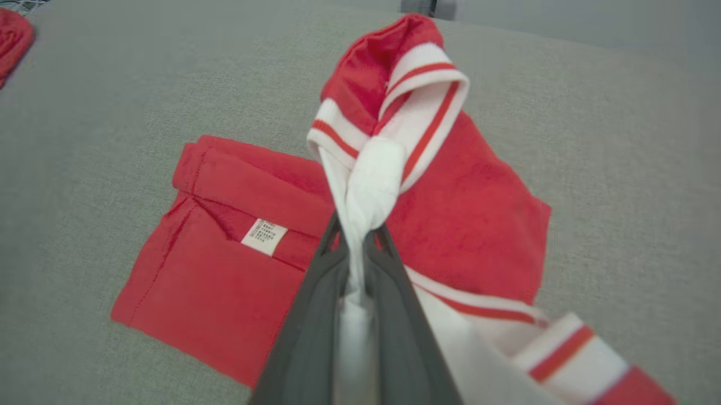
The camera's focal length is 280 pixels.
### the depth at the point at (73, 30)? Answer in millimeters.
342 mm.

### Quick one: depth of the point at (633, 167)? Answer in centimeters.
21.1 cm.

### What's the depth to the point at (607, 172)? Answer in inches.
8.2 in.

